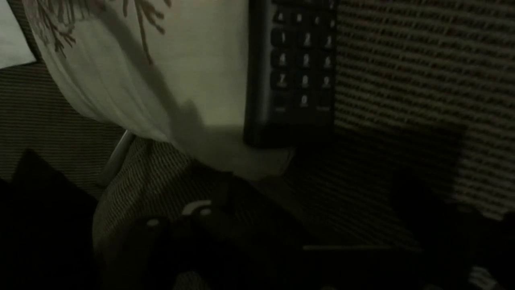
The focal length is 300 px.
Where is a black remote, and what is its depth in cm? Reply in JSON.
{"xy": [298, 73], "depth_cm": 15.7}
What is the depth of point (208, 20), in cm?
14.7
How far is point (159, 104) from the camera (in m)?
0.19
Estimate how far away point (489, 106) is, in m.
0.15
